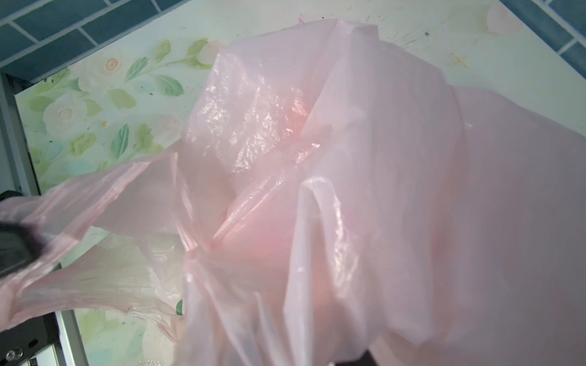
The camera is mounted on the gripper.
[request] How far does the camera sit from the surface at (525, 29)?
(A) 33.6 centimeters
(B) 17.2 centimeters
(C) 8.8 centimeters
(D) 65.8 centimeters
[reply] A
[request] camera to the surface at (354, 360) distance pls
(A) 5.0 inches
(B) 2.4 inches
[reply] B
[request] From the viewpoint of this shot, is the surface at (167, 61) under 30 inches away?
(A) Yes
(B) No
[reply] A
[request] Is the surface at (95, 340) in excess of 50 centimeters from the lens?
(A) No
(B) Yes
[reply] A
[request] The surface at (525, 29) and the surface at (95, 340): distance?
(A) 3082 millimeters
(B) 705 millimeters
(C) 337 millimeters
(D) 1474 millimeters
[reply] B
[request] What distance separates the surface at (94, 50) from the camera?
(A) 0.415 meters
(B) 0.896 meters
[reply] A
